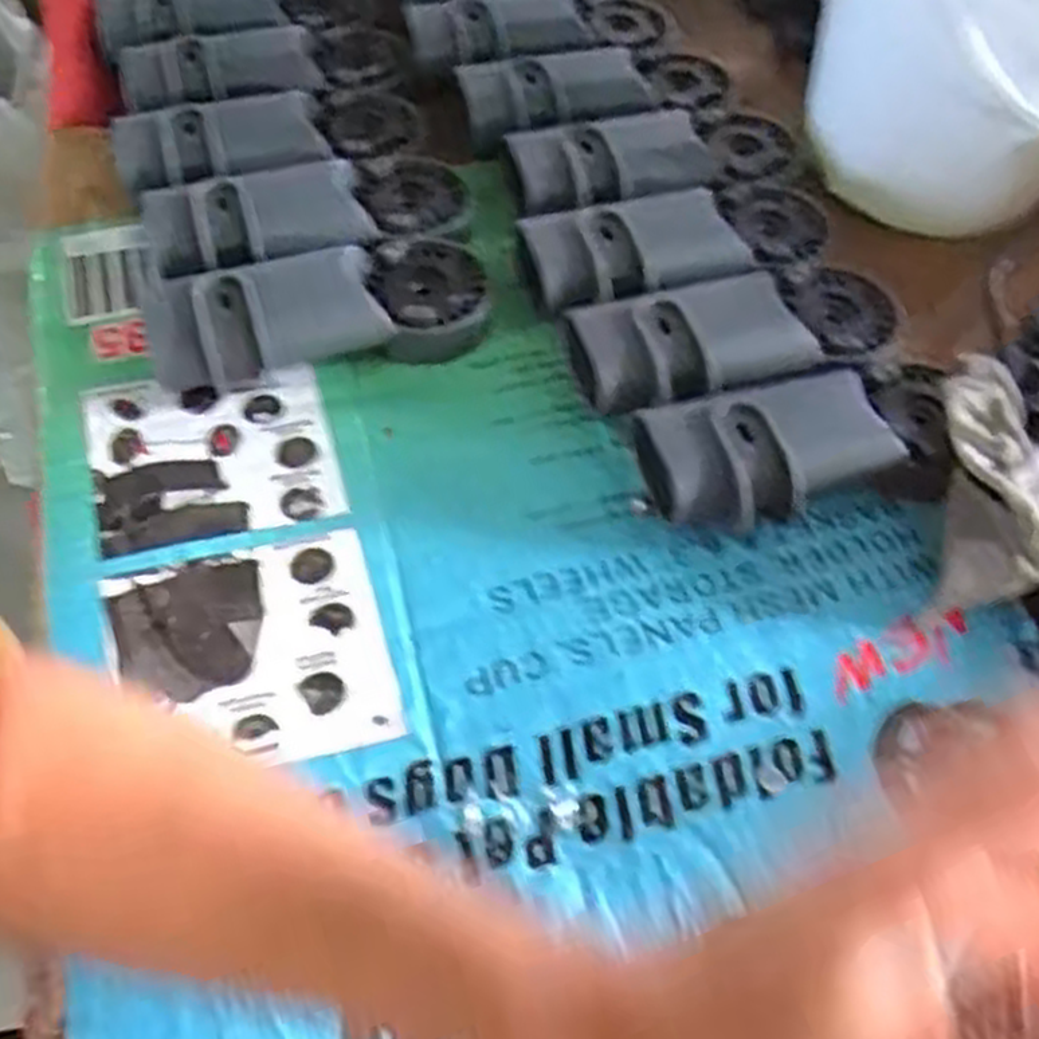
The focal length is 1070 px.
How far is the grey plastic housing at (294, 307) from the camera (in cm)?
50.9
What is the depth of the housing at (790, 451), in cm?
46.0
